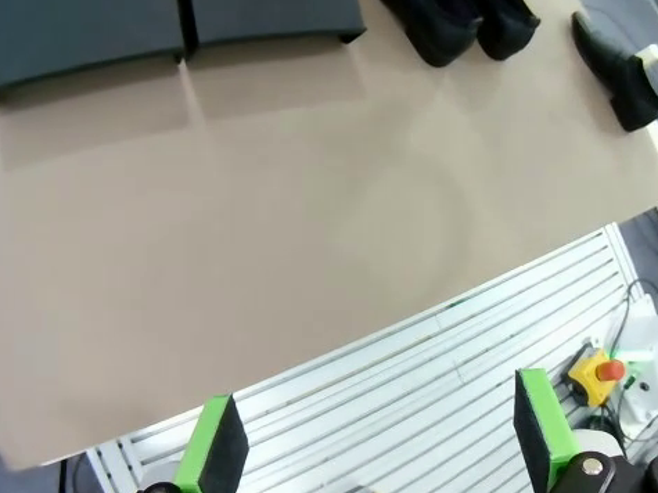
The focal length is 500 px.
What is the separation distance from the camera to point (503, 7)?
694 mm

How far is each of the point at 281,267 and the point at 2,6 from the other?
0.42 metres

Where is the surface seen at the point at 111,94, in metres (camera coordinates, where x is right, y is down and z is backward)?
(-0.248, -0.170, -0.518)

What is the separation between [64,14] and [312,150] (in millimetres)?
327

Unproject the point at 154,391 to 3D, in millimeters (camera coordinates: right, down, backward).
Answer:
(-171, 139, -458)

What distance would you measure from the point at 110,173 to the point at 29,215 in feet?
0.32

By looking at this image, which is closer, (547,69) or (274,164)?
(274,164)

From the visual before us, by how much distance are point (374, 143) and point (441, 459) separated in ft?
1.53

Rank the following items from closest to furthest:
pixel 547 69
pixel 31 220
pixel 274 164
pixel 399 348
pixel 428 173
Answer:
pixel 31 220, pixel 274 164, pixel 428 173, pixel 399 348, pixel 547 69

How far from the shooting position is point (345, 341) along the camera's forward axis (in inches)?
21.33

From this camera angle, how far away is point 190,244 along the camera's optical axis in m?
0.51

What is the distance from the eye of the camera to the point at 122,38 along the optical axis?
46.6 cm

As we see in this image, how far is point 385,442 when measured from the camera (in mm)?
674

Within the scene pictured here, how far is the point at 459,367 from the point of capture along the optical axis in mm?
746

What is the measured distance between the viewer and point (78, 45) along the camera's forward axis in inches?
17.56

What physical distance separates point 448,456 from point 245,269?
0.43m

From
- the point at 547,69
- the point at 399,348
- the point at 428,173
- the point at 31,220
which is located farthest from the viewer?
the point at 547,69

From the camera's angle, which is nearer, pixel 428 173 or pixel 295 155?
pixel 295 155

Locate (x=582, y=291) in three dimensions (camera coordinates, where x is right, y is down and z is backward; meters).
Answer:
(0.485, 0.087, -0.882)

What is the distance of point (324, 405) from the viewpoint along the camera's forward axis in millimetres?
659

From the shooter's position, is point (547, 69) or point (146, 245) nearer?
point (146, 245)

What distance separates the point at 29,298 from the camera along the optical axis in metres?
0.43

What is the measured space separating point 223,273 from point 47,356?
20.1cm
